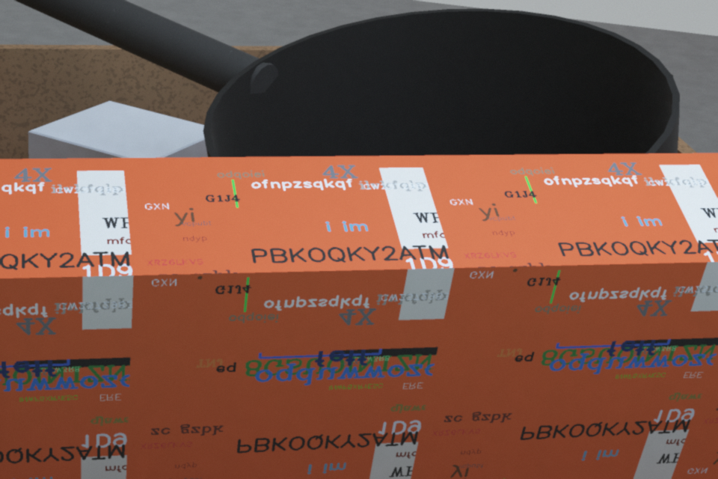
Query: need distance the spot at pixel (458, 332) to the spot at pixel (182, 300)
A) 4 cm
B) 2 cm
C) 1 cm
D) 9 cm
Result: D
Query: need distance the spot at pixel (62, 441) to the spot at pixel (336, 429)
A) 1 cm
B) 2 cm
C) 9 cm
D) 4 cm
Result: C
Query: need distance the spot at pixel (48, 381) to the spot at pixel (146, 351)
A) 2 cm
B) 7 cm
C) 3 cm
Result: C
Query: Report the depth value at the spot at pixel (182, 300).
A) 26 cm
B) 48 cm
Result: B
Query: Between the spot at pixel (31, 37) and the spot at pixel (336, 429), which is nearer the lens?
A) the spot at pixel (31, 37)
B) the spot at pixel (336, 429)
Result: B
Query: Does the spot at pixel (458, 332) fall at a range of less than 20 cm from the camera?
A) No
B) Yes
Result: A
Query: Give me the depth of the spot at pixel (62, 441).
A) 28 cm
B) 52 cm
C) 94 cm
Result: B
